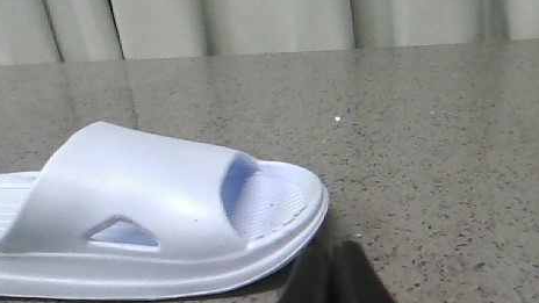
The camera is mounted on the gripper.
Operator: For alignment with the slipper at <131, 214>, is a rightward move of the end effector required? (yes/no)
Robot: No.
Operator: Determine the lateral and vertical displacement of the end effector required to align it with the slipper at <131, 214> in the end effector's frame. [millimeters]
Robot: 85mm to the left, then 48mm down.
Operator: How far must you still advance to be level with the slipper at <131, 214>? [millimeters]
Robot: 121mm.
